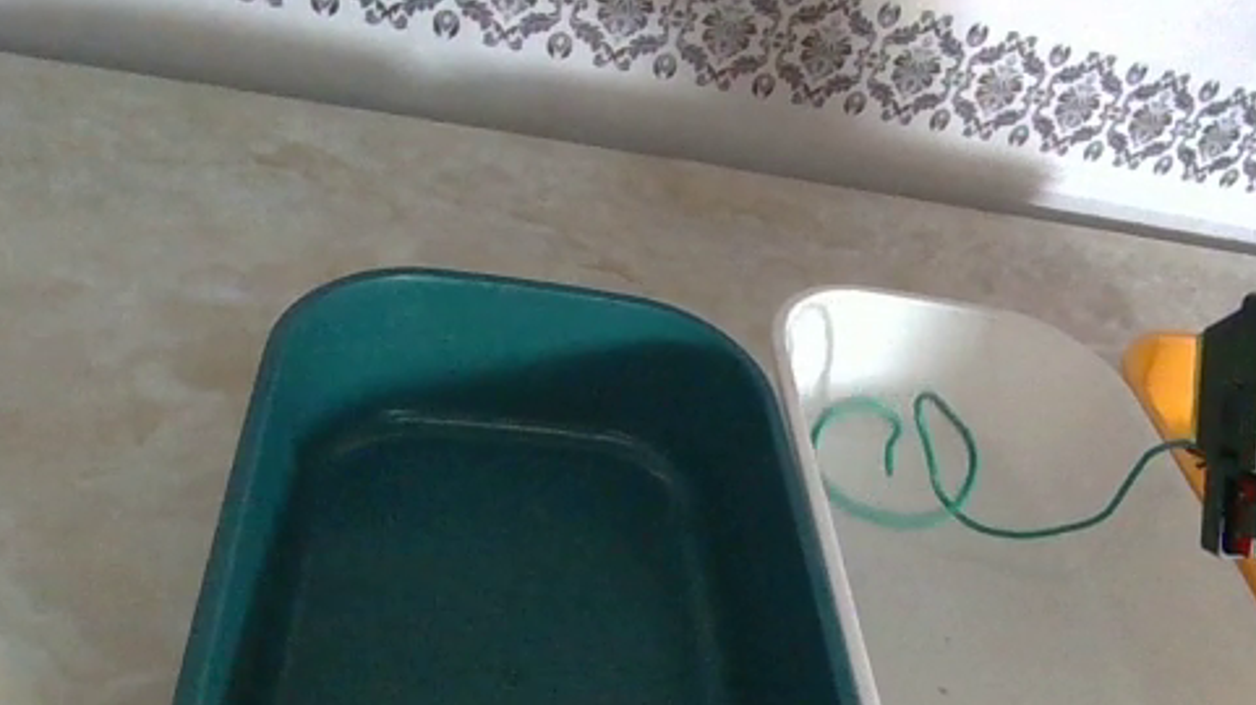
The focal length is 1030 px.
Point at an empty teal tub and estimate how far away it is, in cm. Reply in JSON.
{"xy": [818, 643], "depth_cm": 29.1}
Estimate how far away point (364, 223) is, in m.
0.463
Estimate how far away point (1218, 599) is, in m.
0.367
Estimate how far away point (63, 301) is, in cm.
37.8
